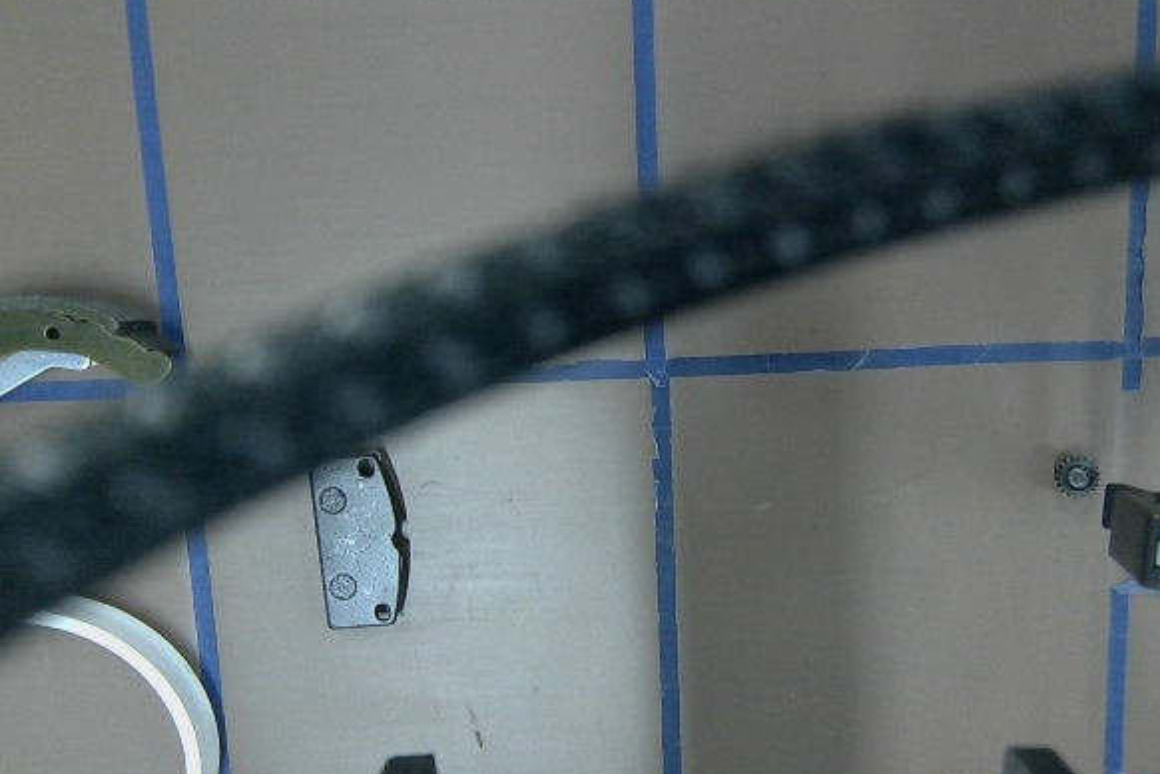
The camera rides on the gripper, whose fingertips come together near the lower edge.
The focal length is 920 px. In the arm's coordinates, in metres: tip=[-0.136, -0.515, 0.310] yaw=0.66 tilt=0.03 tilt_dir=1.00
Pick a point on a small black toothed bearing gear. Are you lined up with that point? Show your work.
Small black toothed bearing gear: at (1079, 475)
Where the gripper would land: (655, 486)
Gap right in the picture ~ 0.219 m
Gap up in the picture ~ 0.000 m
Picture right, in the arm's axes = (cos(yaw), sin(yaw)) = (cos(0.66), sin(0.66)) = (0.790, 0.613)
Picture up, in the arm's axes = (-sin(yaw), cos(yaw)) = (-0.613, 0.790)
Move = gap right * picture right + gap up * picture up = 0.219 * (0.790, 0.613) + 0.000 * (-0.613, 0.790) = (0.173, 0.134) m
New position = tip + move = (-0.136, -0.515) + (0.173, 0.134) = (0.037, -0.381) m
Distance to move = sqrt(0.173**2 + 0.134**2) = 0.219 m
Lined up (within 0.02 m)? 0.219 >= 0.02, so no
